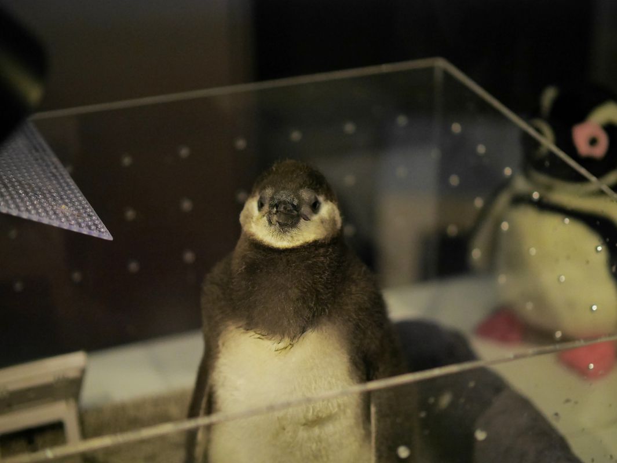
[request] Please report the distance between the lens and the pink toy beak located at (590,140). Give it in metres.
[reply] 1.047 metres
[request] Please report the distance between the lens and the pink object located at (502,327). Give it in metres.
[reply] 1.205 metres
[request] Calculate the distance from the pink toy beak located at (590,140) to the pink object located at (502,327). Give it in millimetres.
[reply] 246 millimetres
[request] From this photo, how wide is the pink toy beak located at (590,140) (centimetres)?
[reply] 3.8 centimetres
